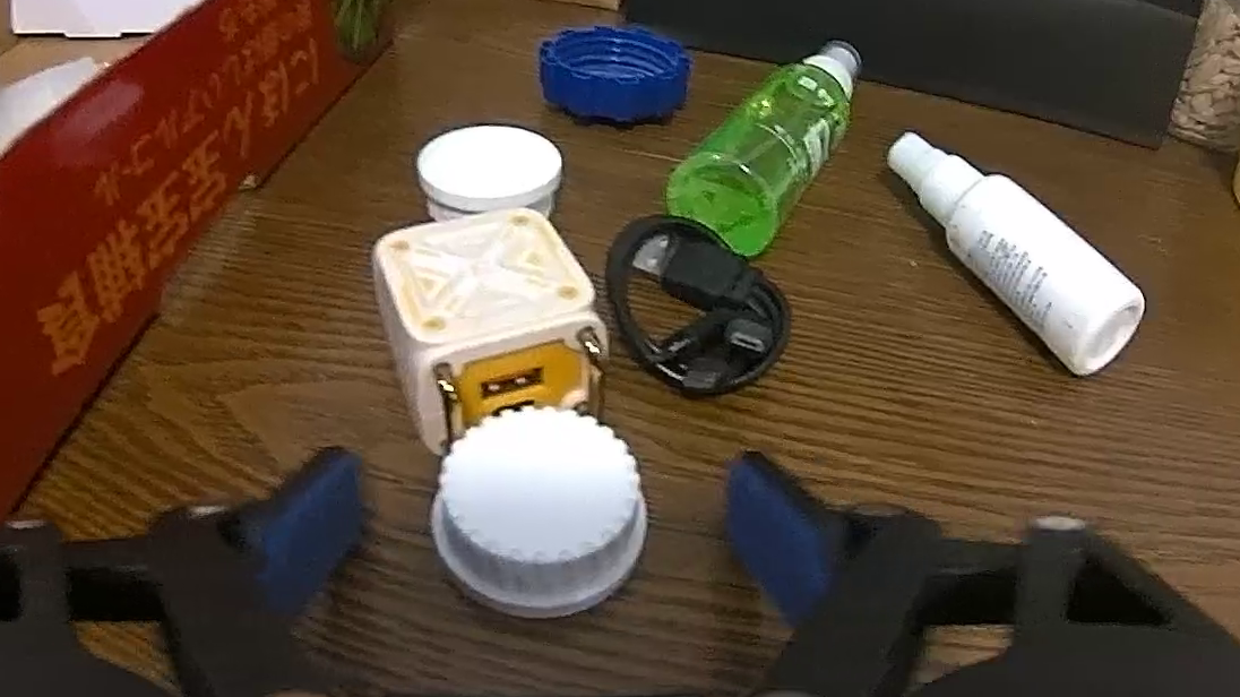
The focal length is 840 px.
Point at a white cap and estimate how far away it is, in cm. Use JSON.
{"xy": [539, 516], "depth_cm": 12.5}
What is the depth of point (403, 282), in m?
0.172
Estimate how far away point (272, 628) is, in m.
0.069
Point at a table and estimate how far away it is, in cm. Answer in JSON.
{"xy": [997, 471], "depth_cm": 16.9}
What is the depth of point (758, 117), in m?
0.238
